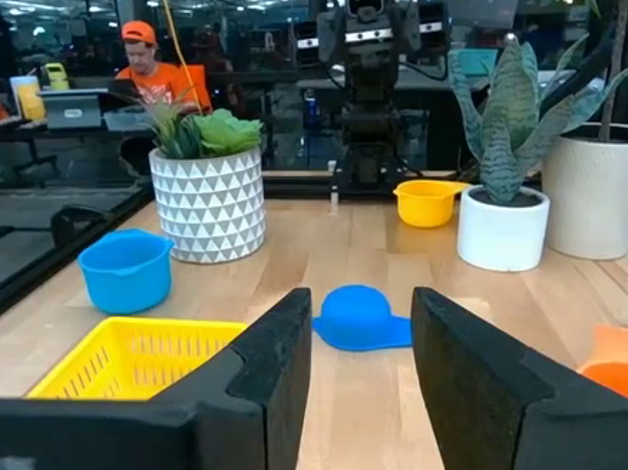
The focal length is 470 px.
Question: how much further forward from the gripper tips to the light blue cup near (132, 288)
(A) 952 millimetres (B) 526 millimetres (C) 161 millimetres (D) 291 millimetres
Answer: D

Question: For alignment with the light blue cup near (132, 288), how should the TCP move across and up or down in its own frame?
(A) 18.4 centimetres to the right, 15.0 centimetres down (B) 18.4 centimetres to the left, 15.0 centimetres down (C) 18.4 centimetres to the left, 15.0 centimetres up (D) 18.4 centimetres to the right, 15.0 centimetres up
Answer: B

